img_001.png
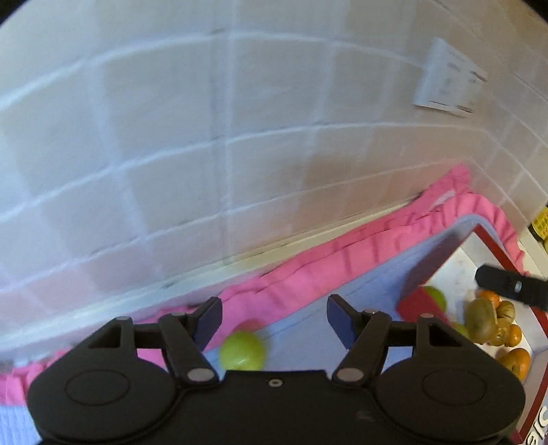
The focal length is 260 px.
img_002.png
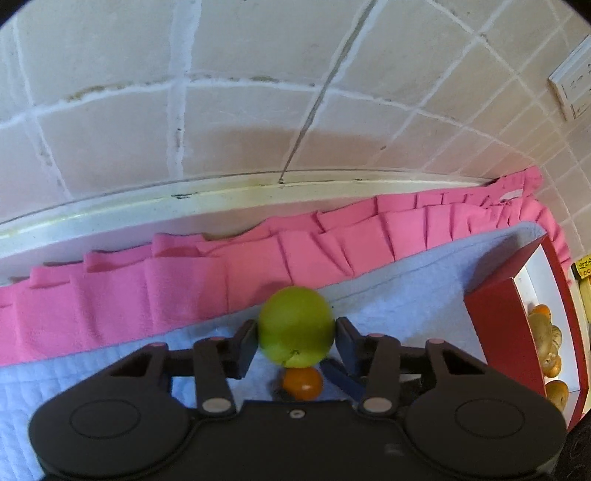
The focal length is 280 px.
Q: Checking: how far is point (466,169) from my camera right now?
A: 27.7 centimeters
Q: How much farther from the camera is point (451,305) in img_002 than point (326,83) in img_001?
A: 7.5 centimeters
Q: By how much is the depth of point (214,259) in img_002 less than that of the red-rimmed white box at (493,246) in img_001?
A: 15.1 centimeters
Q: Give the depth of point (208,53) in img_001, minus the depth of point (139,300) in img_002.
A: -2.6 centimeters
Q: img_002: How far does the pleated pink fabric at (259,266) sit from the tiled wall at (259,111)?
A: 9.9 centimeters
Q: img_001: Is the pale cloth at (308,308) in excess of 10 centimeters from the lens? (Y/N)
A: Y
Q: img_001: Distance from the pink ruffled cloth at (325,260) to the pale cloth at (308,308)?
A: 6.6 centimeters
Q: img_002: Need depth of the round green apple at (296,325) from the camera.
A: 13.4 centimeters
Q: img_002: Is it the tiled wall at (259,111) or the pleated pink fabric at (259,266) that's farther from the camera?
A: the pleated pink fabric
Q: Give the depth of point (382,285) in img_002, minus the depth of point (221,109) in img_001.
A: 6.6 centimeters
